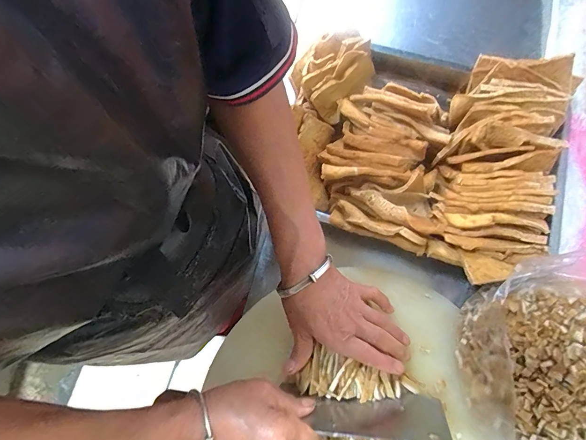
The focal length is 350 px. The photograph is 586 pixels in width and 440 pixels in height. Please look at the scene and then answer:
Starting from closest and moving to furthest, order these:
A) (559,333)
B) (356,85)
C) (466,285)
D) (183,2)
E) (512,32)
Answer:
(183,2)
(559,333)
(466,285)
(356,85)
(512,32)

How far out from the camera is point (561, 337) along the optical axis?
0.336 meters

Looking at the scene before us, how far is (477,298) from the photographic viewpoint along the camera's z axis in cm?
40.8

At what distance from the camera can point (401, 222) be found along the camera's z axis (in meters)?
0.405

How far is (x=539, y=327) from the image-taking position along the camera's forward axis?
13.79 inches

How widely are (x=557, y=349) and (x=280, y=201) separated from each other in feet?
1.047

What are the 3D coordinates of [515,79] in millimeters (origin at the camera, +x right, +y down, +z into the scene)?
(300, -188, 445)

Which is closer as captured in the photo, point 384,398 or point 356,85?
point 384,398

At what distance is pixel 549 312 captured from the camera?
35.8cm

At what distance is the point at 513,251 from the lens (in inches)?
15.57

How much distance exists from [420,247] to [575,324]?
0.176 m

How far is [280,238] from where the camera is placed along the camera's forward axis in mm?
344

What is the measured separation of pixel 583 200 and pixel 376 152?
30.1 centimetres

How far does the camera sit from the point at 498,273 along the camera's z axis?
1.261 feet

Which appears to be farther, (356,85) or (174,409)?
(356,85)

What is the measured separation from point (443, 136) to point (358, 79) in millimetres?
153

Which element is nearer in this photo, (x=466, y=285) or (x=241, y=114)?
(x=241, y=114)

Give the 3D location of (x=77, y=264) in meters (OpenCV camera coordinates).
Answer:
(-0.121, 0.025, 0.211)

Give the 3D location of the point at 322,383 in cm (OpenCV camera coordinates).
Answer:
(3.4, 17.6, 37.5)

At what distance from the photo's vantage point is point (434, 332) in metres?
0.408

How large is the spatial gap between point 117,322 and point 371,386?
260 millimetres

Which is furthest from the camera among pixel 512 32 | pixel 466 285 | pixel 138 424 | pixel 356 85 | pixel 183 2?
pixel 512 32

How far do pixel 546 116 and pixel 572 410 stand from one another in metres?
0.346
